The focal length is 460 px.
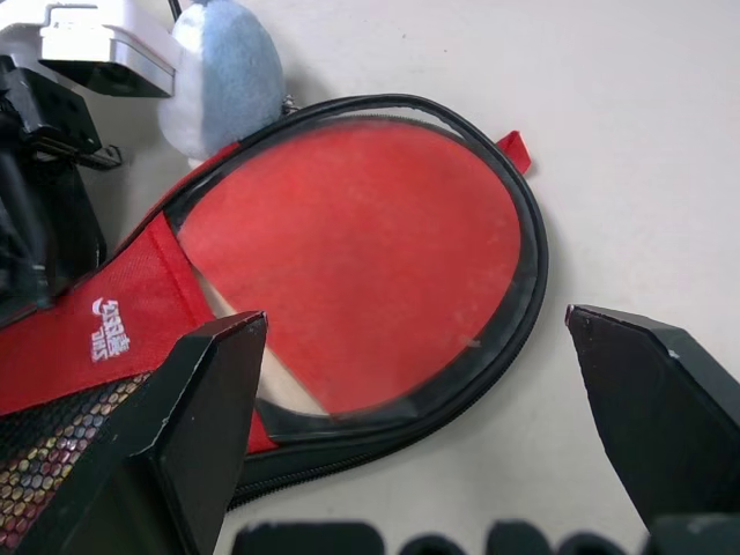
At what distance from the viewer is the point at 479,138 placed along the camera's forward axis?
231 millimetres

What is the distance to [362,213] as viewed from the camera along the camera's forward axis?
0.215 meters

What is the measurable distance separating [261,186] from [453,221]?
0.096 metres

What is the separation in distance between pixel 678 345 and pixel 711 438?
1.5 centimetres

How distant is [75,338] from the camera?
189 millimetres

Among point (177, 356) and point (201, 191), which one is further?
point (201, 191)

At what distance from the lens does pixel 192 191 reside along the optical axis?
0.230 metres

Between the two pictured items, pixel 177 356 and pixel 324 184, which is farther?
pixel 324 184

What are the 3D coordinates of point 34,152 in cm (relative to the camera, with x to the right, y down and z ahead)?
(-15.3, -5.9, 20.6)

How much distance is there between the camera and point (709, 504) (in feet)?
0.204

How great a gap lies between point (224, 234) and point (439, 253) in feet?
0.332

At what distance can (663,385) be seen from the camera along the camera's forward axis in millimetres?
71

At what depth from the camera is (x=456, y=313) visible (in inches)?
7.38

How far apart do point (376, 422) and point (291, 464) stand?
0.034 meters

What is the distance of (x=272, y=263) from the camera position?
207mm

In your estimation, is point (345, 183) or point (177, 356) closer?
point (177, 356)

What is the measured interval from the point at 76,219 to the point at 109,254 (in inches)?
0.95

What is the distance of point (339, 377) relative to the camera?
0.594 ft

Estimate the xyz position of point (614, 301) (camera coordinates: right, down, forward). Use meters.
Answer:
(0.111, 0.010, 0.201)

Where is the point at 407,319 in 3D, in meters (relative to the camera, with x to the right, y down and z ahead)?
(0.018, 0.017, 0.189)

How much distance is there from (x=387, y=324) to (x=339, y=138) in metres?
0.106
